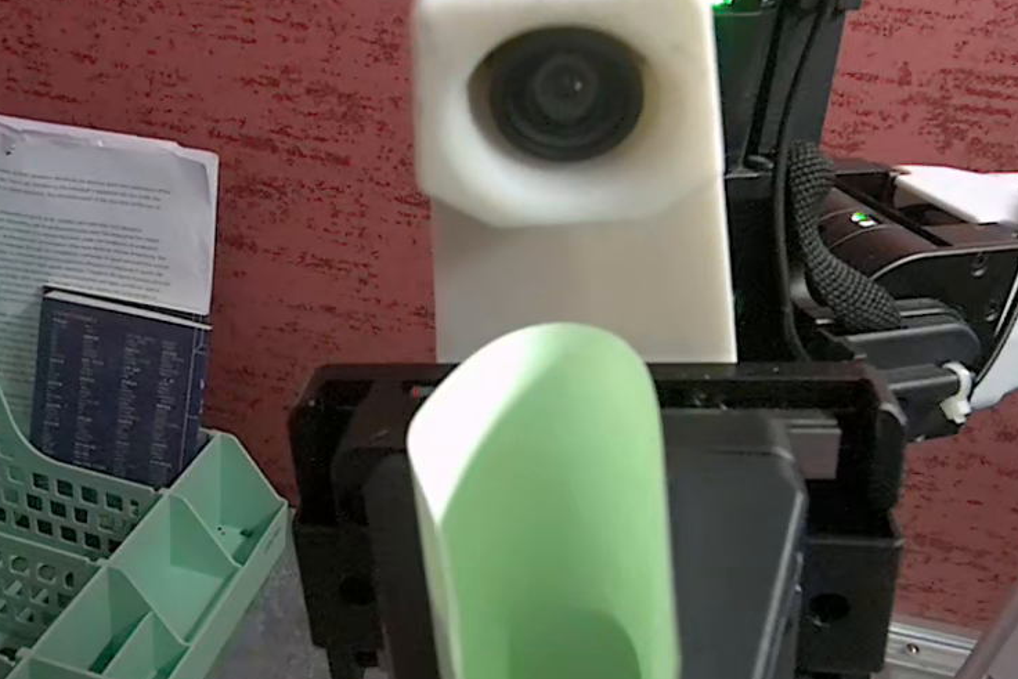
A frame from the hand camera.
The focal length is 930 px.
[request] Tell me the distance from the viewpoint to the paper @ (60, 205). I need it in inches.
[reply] It's roughly 27.7 inches from the lens.
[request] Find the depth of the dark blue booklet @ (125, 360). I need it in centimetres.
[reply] Roughly 71.2 centimetres.
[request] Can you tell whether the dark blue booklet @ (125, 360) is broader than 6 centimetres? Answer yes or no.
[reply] yes
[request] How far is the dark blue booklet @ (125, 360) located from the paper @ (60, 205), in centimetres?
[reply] Approximately 11.9 centimetres.
